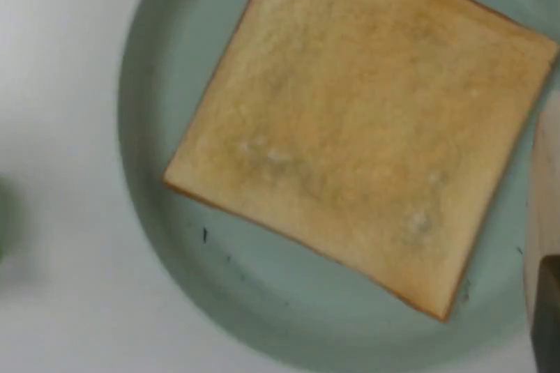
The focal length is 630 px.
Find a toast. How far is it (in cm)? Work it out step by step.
Location: (379, 77)
Opposite edges: (229, 42), (503, 170)
Size in the image = √((503 − 229)² + (170 − 42)²) = 302 px
Physical size ≈ 11.3 cm
Distance from the camera = focal length × physical size ÷ size in the image = 630 × 11.3 ÷ 302 = 23.6 cm
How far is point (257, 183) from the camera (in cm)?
22.4
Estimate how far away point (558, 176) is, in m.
0.120
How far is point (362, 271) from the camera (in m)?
0.231
